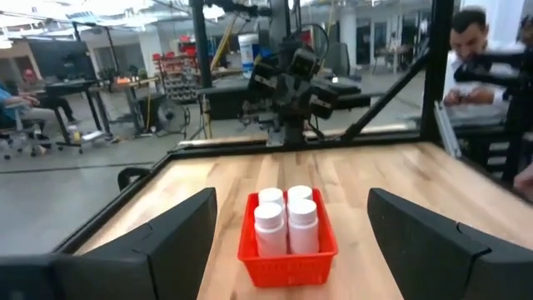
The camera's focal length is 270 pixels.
> State whether the gripper appears to the left or right of the cap at pixel (302, 207) in the photo.
[A] right
[B] left
[B] left
> Gripper should close in on the cap at pixel (302, 207). Down or up in the image?
[A] down
[B] up
[A] down
> How do I get the cap at pixel (302, 207) to the location of the bottle at pixel (271, 227)? Answer in camera directions: left/right, up/down, forward/back.
[A] 4 cm left; 2 cm down; 1 cm back
[B] 4 cm right; 2 cm down; 1 cm back
[C] 4 cm right; 2 cm up; 1 cm back
[D] 4 cm left; 2 cm up; 1 cm back
[A] 4 cm left; 2 cm down; 1 cm back
> Which vertical direction in the image should the gripper move in to avoid contact with the red basket at pixel (289, 270)?
[A] down
[B] up
[B] up
